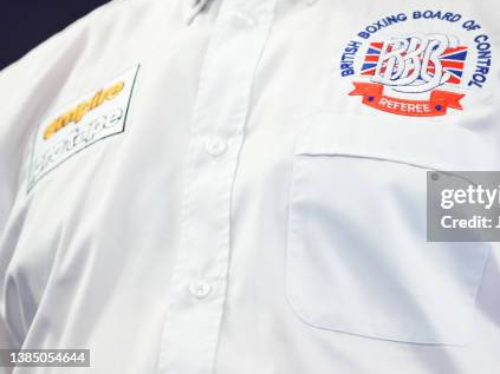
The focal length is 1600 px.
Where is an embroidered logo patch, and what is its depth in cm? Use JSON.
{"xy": [417, 63], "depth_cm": 94.6}
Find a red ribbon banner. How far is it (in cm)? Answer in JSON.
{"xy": [407, 104], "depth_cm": 93.3}
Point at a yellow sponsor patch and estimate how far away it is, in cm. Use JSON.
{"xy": [80, 125], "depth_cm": 105.2}
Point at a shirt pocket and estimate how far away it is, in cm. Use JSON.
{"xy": [378, 231], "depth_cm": 89.9}
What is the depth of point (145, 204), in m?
0.966
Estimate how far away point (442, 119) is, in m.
0.925
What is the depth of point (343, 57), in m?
0.961
